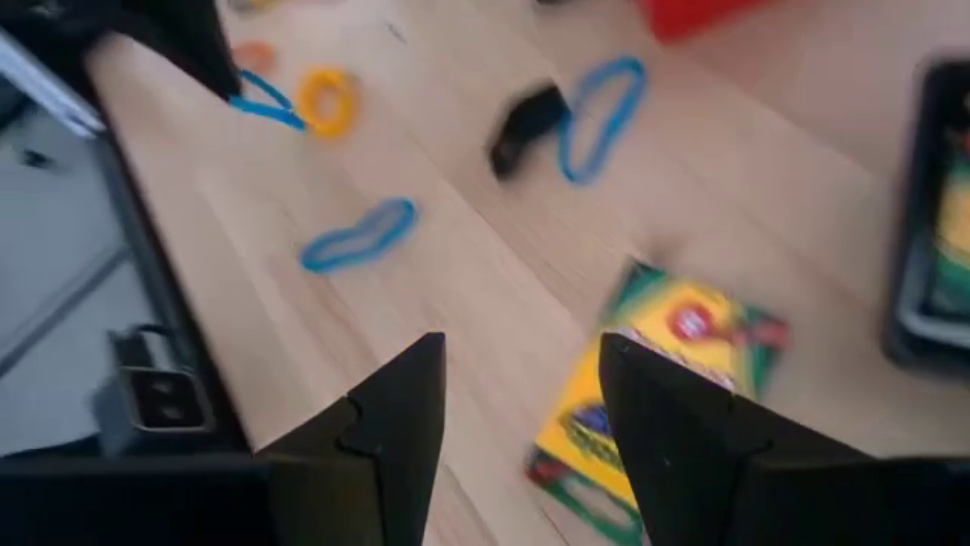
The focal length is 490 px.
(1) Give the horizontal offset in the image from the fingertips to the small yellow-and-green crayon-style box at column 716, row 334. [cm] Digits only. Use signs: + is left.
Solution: -8.8
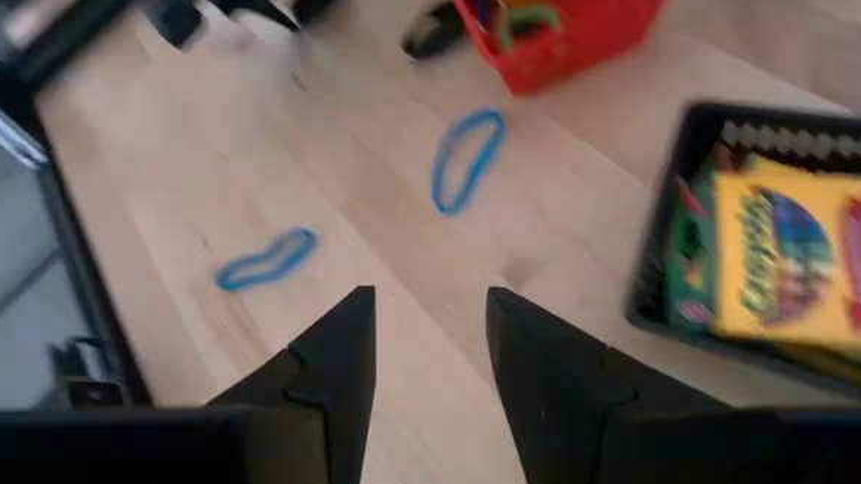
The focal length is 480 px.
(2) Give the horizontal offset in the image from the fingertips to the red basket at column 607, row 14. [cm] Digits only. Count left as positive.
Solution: -10.6
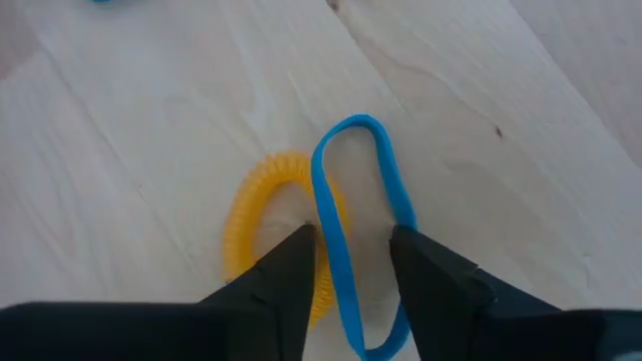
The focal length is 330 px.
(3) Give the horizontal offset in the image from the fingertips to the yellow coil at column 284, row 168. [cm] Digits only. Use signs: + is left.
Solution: 2.3
